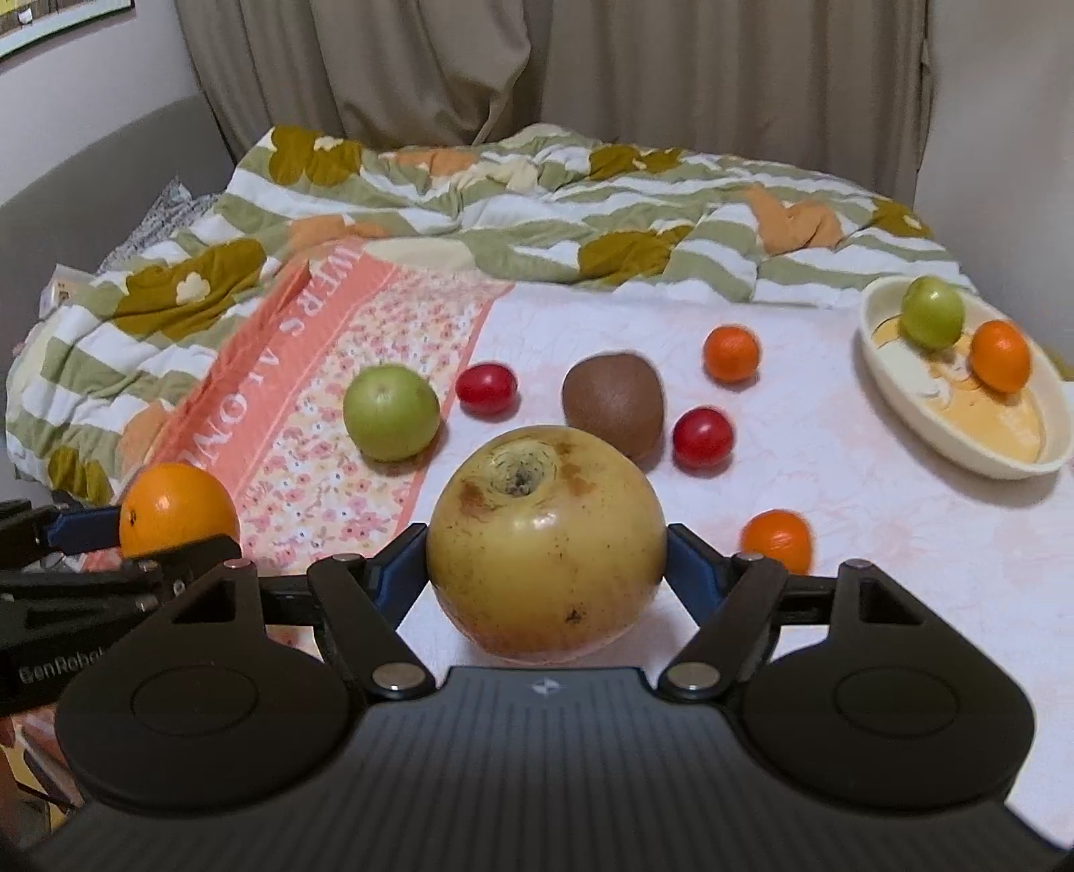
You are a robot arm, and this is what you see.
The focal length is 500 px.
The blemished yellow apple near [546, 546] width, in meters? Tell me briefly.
Somewhere near 0.058 meters.

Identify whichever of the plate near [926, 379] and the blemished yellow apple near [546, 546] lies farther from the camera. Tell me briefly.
The plate is further away.

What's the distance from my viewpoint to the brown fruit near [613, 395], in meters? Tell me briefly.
Depth: 0.244 meters.

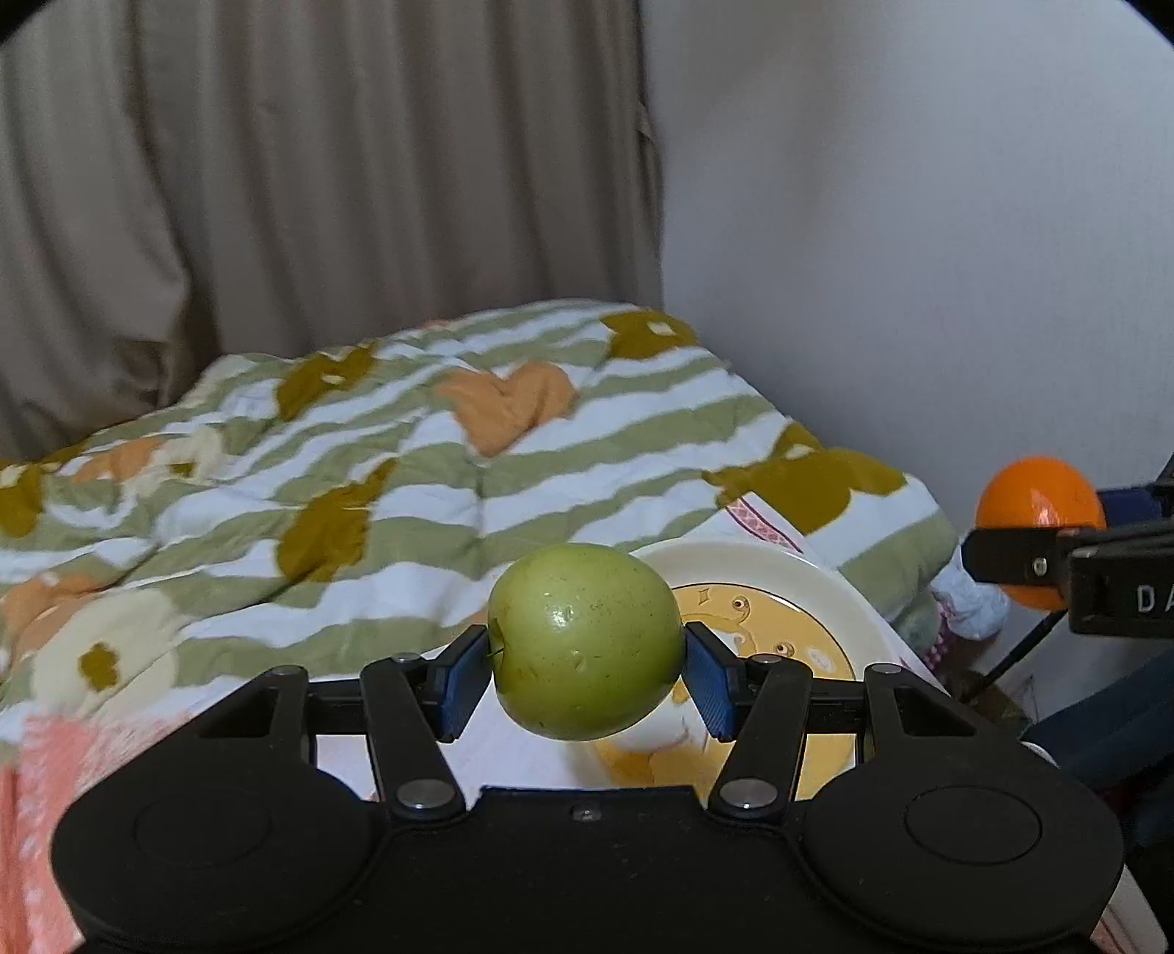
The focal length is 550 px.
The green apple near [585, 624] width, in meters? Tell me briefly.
Somewhere near 0.047 meters.

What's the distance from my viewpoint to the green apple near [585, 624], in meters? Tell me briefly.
Depth: 0.123 meters.

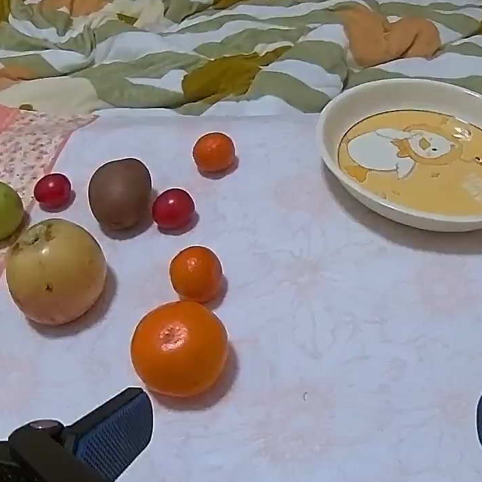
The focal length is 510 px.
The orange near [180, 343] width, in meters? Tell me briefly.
Somewhere near 0.058 meters.

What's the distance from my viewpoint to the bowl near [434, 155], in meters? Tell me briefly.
Depth: 0.446 meters.

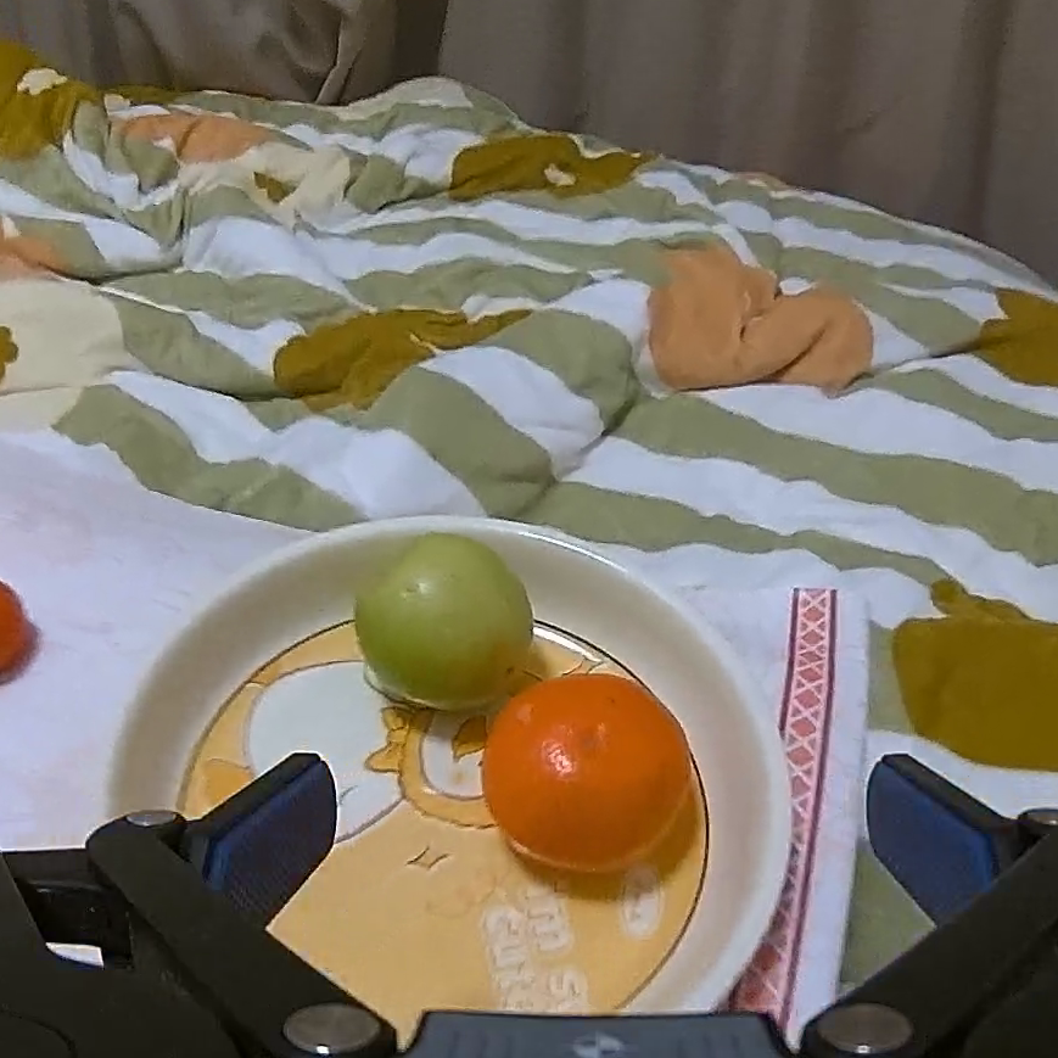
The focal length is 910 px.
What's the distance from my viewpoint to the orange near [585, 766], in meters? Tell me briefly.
Depth: 0.238 meters.

